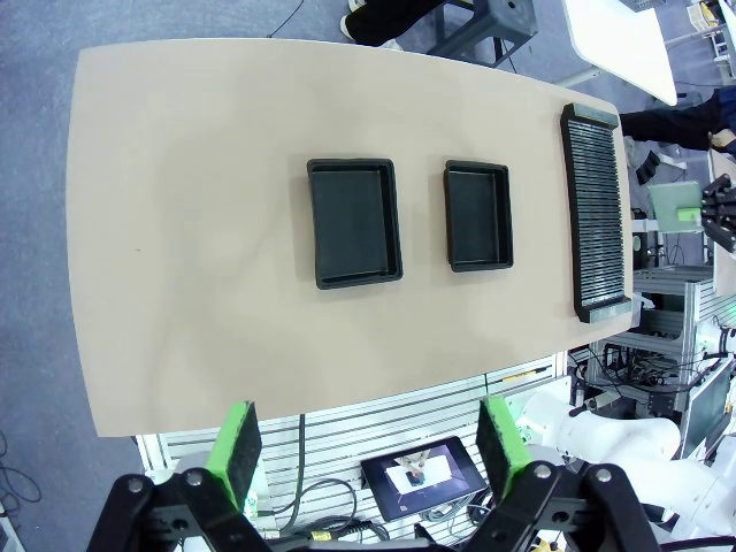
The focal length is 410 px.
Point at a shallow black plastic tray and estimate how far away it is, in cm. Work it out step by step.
Pixel: (353, 190)
Opposite edges: (350, 160), (359, 284)
Span in the image = sqrt((359 - 350)^2 + (284 - 160)^2) = 124 px
Real span: about 18.8 cm
Depth = focal length * real span / span in the image = 410 * 18.8 / 124 = 62.2 cm
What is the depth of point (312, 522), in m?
0.791
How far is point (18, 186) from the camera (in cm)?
106.3
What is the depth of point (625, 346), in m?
1.949
